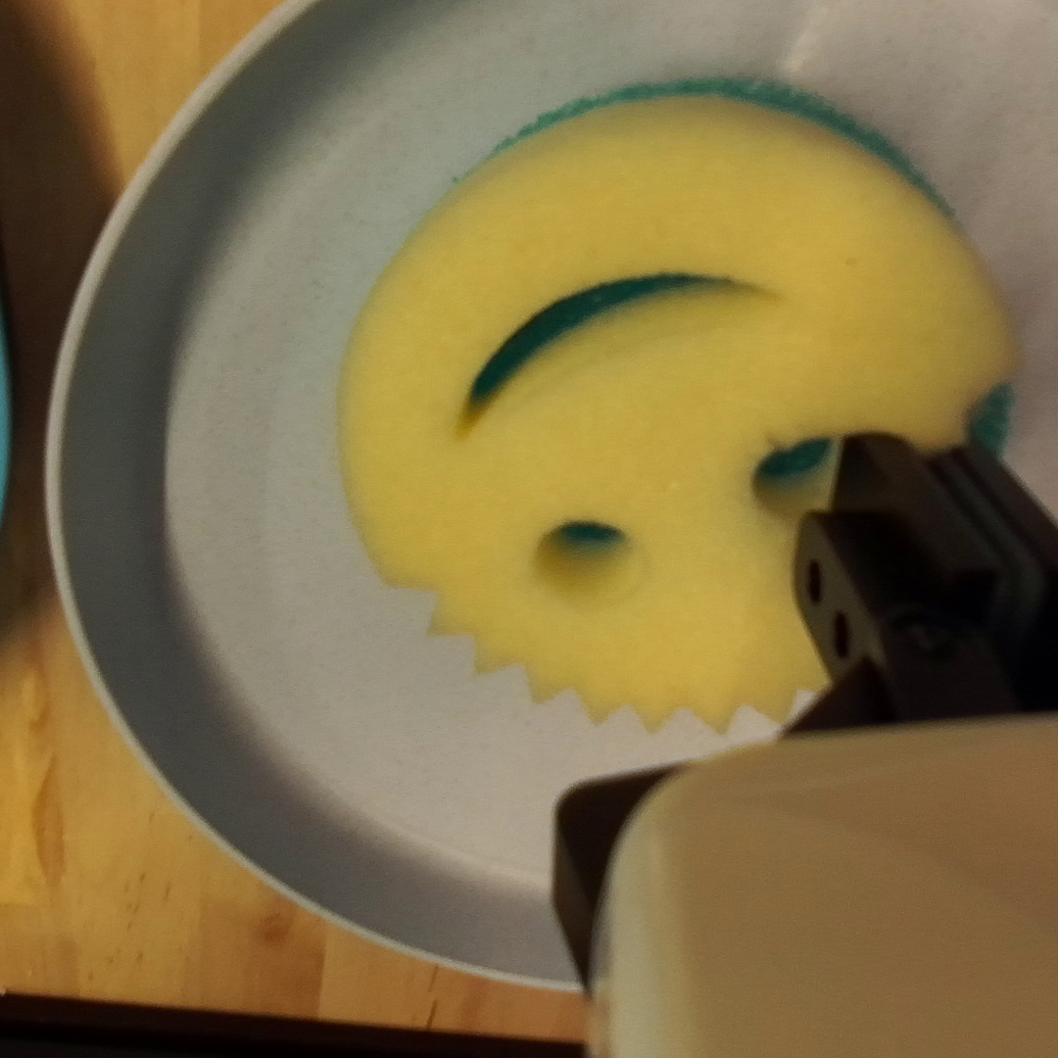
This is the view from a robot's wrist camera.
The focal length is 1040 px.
[INFO] true width of the yellow smiley sponge at (x=688, y=295): 7.3cm.
[INFO] the yellow smiley sponge at (x=688, y=295) depth (from camera): 14.4cm.
